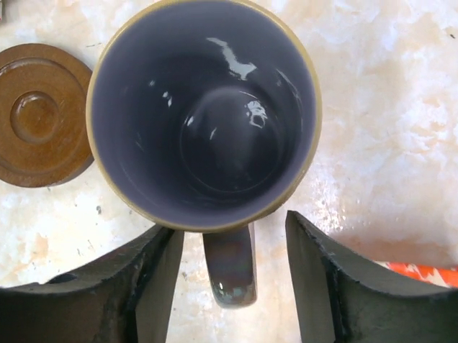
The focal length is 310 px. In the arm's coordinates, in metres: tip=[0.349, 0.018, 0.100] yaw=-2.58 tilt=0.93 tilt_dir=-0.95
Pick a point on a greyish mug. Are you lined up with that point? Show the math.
Greyish mug: pixel (194, 49)
Where the gripper would land, going straight down: (234, 217)
Error right in the image ≈ -0.017 m
Error up in the image ≈ 0.074 m
Image right, in the arm's axes = (cos(yaw), sin(yaw)) = (cos(-2.58), sin(-2.58)) = (-0.846, -0.533)
Image up, in the arm's axes = (-sin(yaw), cos(yaw)) = (0.533, -0.846)
Move = error right × image right + error up × image up = -0.017 × (-0.846, -0.533) + 0.074 × (0.533, -0.846) = (0.054, -0.054) m
Target = tip + move = (0.349, 0.018) + (0.054, -0.054) = (0.403, -0.036) m
Length of the move = √(0.054² + (-0.054)²) = 0.076 m
Lined up (within 0.02 m)? 0.076 ≥ 0.02, so no
